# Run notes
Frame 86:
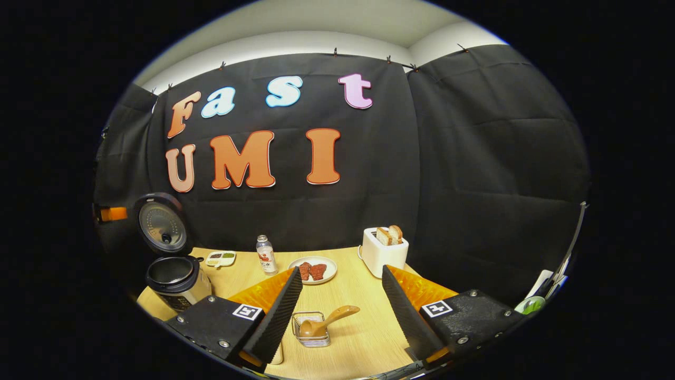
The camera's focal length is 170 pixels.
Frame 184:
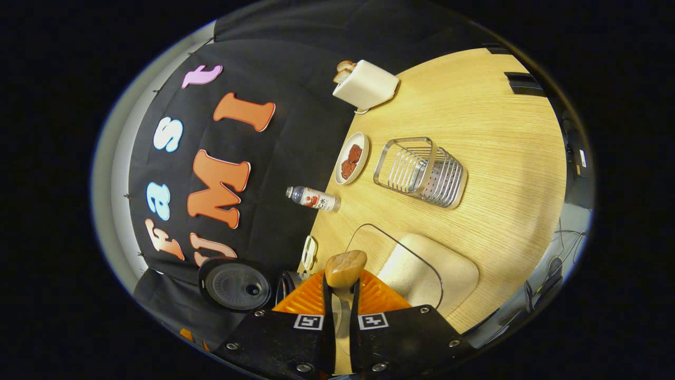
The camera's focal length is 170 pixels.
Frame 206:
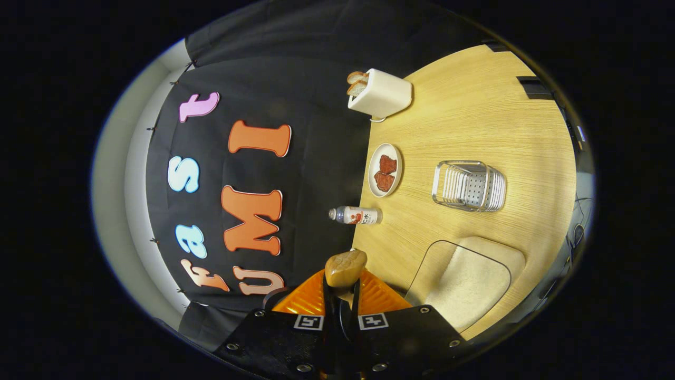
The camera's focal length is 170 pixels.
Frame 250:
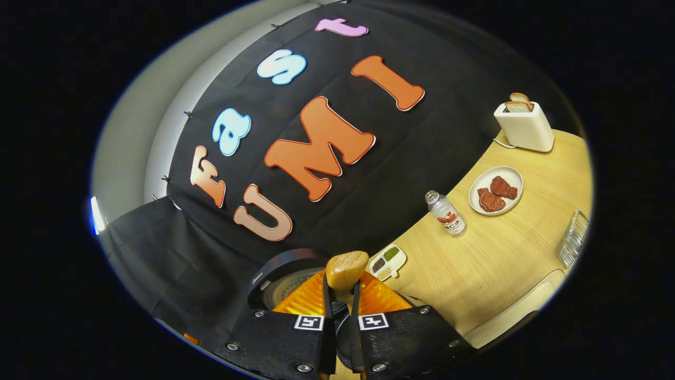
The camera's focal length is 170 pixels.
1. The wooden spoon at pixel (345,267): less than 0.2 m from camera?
yes
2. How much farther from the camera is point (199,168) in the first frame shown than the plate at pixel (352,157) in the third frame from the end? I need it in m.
0.090 m
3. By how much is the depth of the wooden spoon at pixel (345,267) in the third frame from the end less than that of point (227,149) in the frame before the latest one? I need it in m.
0.522 m
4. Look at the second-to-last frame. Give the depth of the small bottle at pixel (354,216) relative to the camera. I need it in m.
0.562 m
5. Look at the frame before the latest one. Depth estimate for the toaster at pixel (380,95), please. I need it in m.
0.391 m
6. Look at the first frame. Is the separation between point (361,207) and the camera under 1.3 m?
yes
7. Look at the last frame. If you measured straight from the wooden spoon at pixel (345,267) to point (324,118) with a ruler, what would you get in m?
0.597 m
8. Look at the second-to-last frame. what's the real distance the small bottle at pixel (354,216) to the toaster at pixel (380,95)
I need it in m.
0.442 m
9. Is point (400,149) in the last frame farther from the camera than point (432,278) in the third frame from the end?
yes
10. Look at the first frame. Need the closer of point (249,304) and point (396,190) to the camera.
point (249,304)
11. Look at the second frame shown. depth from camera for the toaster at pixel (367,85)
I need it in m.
0.380 m
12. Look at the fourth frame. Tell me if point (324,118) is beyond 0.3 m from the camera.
yes
